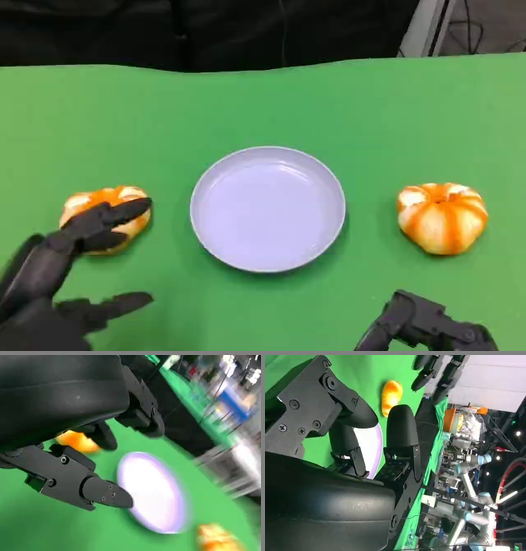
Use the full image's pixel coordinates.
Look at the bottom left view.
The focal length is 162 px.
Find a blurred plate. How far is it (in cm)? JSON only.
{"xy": [152, 494], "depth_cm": 36.5}
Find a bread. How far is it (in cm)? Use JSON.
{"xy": [75, 441], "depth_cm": 29.2}
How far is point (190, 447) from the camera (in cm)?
100.9
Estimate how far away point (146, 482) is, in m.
0.375
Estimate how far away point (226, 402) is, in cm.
92.5
